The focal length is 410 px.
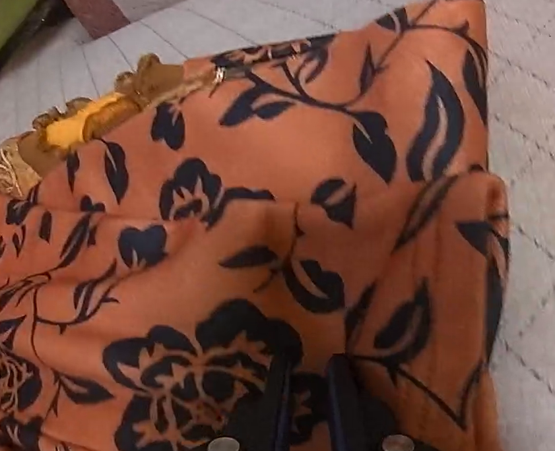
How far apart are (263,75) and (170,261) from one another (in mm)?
87

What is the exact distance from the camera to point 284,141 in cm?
14.9

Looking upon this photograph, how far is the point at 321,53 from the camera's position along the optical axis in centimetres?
15.9

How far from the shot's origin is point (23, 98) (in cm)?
39.0

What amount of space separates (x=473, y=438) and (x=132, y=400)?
111 mm

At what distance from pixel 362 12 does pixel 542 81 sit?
11.9 cm

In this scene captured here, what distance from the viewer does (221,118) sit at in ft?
0.55

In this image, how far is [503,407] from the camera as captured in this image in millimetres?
101

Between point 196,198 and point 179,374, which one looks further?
point 196,198

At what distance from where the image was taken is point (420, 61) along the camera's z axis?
0.414ft

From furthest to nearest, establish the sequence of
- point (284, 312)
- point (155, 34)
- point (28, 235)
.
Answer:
point (155, 34)
point (28, 235)
point (284, 312)

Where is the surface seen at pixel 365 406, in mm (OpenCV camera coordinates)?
(20, 42, 86)

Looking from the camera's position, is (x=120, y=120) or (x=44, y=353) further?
(x=120, y=120)

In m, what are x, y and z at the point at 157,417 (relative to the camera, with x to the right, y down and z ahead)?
(-0.042, 0.064, 0.122)

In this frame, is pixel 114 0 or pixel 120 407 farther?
pixel 114 0

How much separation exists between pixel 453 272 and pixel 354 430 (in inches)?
1.66

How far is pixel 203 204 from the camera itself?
155mm

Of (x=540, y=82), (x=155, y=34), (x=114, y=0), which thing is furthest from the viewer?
(x=114, y=0)

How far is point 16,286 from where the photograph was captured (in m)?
0.18

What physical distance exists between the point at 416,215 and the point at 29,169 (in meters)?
0.26

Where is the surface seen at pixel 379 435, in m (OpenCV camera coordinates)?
(0.021, 0.044, 0.076)

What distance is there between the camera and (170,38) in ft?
0.98

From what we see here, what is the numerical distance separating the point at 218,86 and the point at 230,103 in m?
0.01
